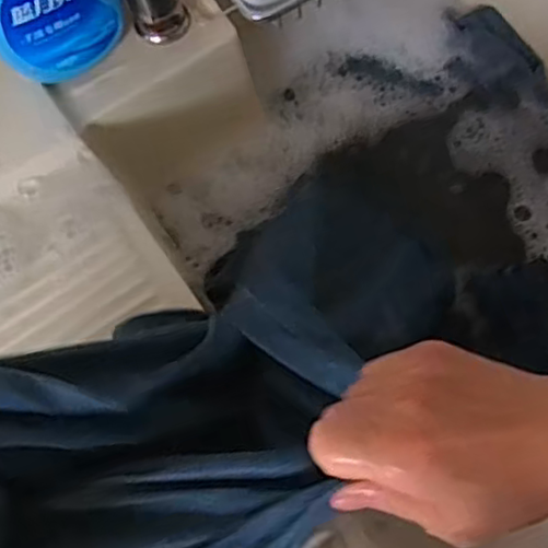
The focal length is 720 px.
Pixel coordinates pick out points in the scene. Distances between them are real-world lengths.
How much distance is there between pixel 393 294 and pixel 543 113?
0.279 metres

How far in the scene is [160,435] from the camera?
411 mm

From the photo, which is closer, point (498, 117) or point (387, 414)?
point (387, 414)

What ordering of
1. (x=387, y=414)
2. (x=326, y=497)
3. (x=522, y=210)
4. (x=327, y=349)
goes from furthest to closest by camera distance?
(x=522, y=210), (x=327, y=349), (x=326, y=497), (x=387, y=414)

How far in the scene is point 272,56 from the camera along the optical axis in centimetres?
70.7

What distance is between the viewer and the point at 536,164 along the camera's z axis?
0.681 m

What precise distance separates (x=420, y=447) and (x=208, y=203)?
42.3 cm

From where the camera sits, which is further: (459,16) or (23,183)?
(459,16)

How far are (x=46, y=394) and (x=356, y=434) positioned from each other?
6.42 inches

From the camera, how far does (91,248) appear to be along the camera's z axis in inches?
21.47

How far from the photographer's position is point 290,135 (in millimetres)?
697

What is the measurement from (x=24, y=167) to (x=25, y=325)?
0.123 metres

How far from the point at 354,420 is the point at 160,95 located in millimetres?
376

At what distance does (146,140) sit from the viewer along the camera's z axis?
0.696m

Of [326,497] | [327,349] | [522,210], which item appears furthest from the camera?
[522,210]

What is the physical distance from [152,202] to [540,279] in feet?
1.161

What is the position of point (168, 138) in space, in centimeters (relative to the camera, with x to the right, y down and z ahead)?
(-10.0, -13.1, 69.6)

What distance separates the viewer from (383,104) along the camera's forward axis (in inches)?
27.79

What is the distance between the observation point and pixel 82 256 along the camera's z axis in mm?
544

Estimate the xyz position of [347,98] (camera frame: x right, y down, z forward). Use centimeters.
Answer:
(7.3, -17.5, 70.9)

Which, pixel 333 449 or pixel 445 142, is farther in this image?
pixel 445 142

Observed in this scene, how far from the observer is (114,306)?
53.6 cm

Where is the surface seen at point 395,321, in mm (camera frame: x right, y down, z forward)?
(92, 35, 546)
